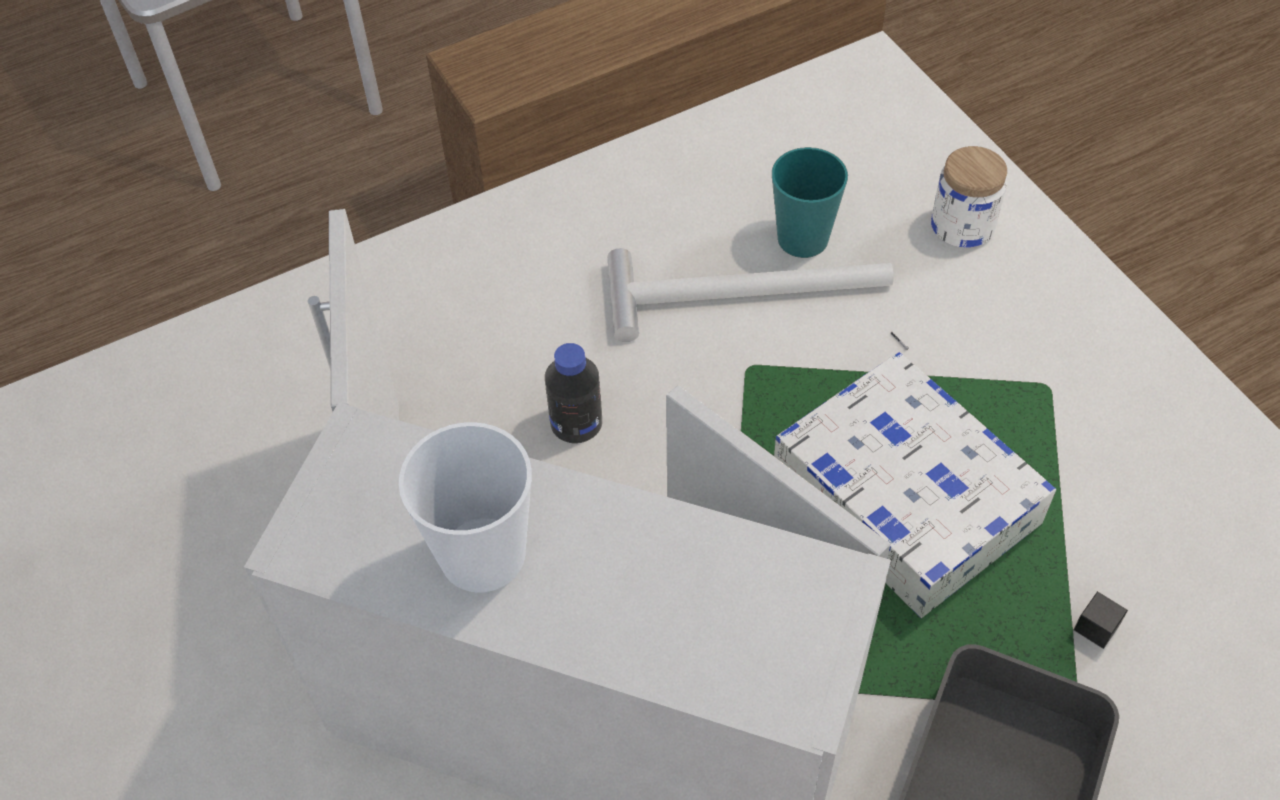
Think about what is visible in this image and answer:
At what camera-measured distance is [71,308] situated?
109.75 inches

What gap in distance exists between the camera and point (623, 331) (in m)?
1.518

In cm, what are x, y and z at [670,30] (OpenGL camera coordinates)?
(5.4, 64.8, -252.2)

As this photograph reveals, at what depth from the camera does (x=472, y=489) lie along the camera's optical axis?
1033mm

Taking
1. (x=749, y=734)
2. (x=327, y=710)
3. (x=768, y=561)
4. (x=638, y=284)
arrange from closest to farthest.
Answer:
(x=749, y=734) → (x=768, y=561) → (x=327, y=710) → (x=638, y=284)

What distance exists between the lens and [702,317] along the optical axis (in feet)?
5.085

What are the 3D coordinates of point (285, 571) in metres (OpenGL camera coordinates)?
(-0.256, -0.124, -1.040)

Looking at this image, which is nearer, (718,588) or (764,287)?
(718,588)

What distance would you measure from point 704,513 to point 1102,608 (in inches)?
17.89

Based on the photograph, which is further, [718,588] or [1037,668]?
[1037,668]

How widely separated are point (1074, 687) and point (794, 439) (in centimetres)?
33.9

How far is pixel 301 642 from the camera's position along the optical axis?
1.117m

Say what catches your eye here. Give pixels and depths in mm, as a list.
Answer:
- block (1100, 619): 1295 mm
- box (918, 478): 1348 mm

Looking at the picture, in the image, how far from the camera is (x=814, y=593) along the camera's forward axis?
102.0 centimetres

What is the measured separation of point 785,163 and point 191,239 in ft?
5.581

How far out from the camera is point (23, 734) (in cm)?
128.9

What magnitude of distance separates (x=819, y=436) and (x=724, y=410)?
133mm

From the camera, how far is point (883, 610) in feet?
4.396
